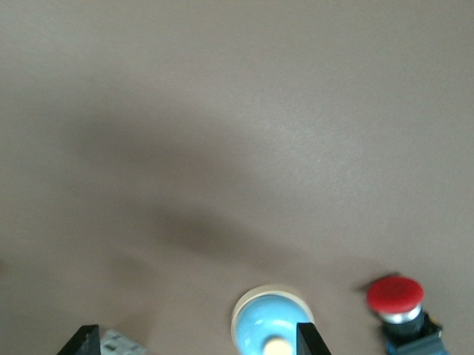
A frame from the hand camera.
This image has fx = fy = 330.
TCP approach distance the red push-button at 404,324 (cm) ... 6.3
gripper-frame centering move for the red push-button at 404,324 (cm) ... right: 14.1; down: 2.9
